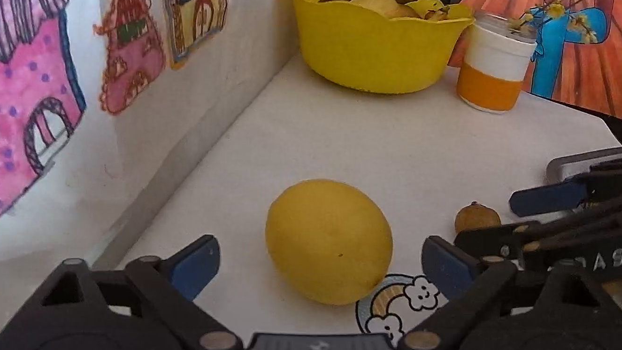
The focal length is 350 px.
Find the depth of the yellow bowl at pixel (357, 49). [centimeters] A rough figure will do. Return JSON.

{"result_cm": 30}

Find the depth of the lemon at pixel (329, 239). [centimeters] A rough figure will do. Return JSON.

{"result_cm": 13}

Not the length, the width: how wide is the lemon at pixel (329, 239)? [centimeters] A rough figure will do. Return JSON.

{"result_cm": 6}

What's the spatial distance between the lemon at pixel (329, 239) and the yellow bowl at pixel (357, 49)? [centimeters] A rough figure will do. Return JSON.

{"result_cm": 22}

